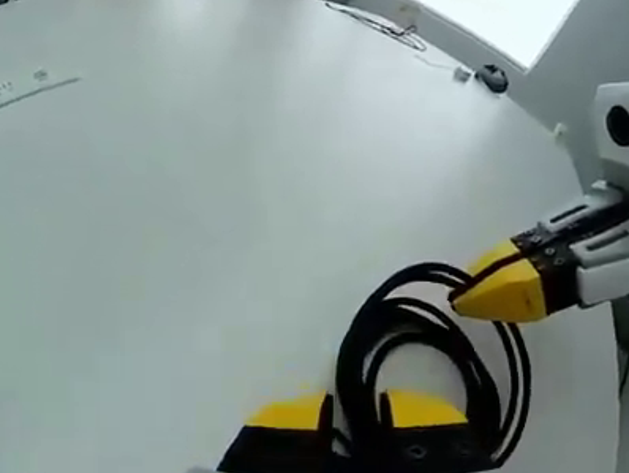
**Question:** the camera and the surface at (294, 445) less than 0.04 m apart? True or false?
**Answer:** False

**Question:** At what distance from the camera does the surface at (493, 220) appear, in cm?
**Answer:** I'd estimate 29.8 cm.

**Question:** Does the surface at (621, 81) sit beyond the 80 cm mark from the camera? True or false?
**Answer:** True

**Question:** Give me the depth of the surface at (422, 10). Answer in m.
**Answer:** Roughly 1.681 m.

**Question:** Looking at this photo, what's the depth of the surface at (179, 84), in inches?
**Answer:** It's about 10.3 in away.

